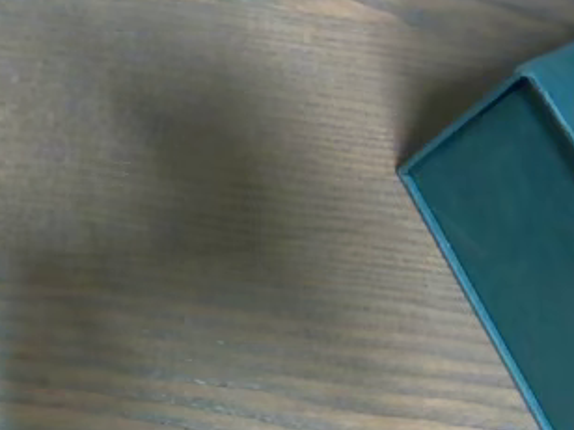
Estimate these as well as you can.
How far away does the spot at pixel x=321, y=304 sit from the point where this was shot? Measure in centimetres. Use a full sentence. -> The z-distance from the camera to the spot at pixel x=321, y=304 is 23.3 centimetres.
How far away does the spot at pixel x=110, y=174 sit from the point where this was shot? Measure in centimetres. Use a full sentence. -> The z-distance from the camera to the spot at pixel x=110, y=174 is 22.4 centimetres.
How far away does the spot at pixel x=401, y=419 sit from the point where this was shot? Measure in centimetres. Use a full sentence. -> The z-distance from the camera to the spot at pixel x=401, y=419 is 22.9 centimetres.
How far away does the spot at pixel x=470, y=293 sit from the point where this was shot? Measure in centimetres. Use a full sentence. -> The z-distance from the camera to the spot at pixel x=470, y=293 is 24.9 centimetres.
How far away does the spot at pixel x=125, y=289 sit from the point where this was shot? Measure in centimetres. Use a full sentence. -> The z-distance from the camera to the spot at pixel x=125, y=289 is 21.3 centimetres.
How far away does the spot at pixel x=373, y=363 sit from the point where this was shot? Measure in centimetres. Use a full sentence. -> The z-distance from the camera to the spot at pixel x=373, y=363 is 23.2 centimetres.
